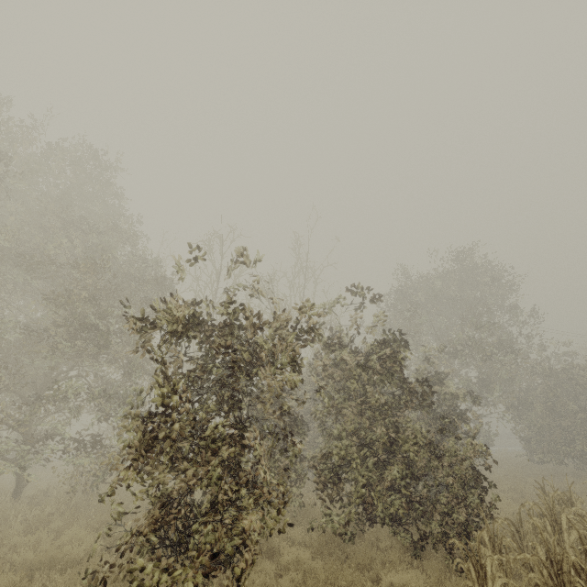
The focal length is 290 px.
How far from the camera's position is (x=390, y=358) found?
22.6ft

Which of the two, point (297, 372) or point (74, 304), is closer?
point (297, 372)

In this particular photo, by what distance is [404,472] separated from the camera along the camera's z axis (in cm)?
651

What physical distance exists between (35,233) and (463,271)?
927 inches

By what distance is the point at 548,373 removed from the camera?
54.3ft

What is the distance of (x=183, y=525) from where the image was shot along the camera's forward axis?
422 cm

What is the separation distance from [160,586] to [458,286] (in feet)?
66.8

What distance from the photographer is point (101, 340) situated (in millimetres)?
9641

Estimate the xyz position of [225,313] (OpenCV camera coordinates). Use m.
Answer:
(-1.07, 0.31, 4.60)

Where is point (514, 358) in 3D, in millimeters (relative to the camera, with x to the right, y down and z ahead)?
(11949, 3503, 15898)

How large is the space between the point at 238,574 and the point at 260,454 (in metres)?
1.45

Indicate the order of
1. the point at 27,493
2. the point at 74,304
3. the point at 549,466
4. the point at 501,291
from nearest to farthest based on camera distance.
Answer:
the point at 74,304
the point at 27,493
the point at 501,291
the point at 549,466

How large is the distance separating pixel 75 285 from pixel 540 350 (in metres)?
23.5

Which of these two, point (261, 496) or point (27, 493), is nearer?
point (261, 496)

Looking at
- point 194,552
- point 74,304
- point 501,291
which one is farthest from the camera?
point 501,291

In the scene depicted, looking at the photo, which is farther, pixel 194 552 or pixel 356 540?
pixel 356 540

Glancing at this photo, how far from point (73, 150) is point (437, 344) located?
78.4 feet

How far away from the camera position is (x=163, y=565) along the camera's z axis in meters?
4.26

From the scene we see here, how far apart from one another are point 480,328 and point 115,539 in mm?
16749

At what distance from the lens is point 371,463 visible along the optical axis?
659 cm

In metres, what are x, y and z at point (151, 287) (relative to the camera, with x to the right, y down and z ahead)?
(-6.59, -0.28, 13.64)

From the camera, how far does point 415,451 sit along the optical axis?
21.3 feet
